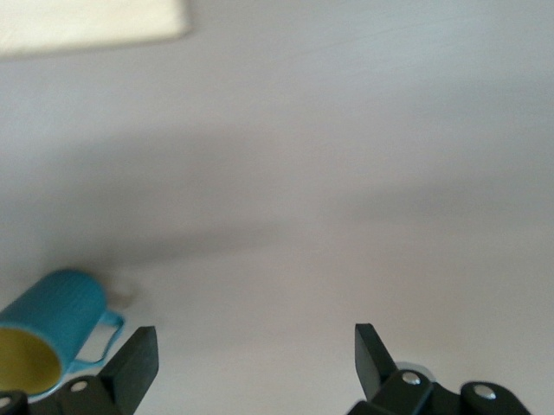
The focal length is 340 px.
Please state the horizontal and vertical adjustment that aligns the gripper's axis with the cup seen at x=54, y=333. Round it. left: 18 cm / down: 6 cm
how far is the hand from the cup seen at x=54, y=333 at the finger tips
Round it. 23 cm
